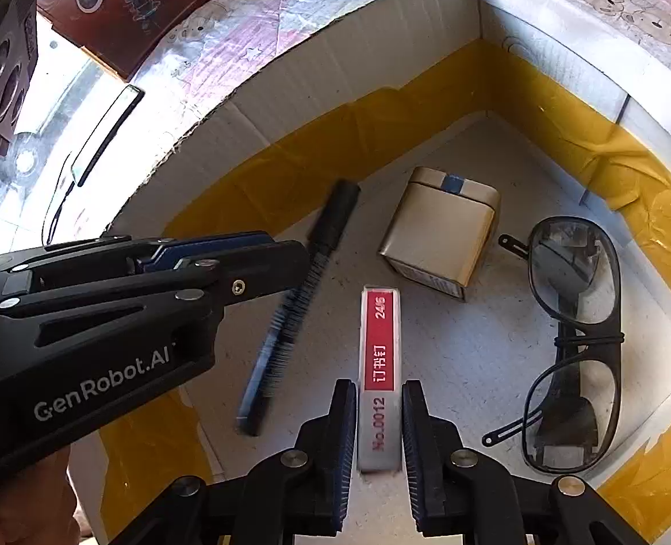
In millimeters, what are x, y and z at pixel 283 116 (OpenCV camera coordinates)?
(-24, -69, 145)

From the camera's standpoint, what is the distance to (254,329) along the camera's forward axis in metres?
0.235

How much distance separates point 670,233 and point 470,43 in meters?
0.140

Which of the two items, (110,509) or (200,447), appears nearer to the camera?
(110,509)

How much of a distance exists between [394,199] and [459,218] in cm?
6.9

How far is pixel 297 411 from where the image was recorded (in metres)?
0.208

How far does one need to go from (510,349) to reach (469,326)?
0.027 metres

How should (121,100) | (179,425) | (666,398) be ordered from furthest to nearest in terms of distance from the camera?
(121,100)
(179,425)
(666,398)

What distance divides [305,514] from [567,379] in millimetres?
151

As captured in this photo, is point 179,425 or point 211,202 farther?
point 179,425

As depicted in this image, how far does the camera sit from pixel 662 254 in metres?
0.119

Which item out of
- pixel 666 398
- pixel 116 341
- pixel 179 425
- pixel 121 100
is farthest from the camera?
pixel 121 100

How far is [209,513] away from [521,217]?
20.5cm

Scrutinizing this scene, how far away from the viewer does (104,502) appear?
0.124 metres

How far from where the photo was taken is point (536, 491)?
0.060 m

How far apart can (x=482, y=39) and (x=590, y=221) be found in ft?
0.380

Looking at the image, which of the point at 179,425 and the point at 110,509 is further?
the point at 179,425

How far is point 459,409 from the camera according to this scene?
0.172 meters

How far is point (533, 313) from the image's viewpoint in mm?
170

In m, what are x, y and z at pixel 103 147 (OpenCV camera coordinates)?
(-0.357, -0.194, 0.430)

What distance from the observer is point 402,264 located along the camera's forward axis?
0.167 m

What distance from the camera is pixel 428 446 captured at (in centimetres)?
8.0

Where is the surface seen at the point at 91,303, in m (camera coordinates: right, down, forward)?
(-0.059, 0.006, 0.070)
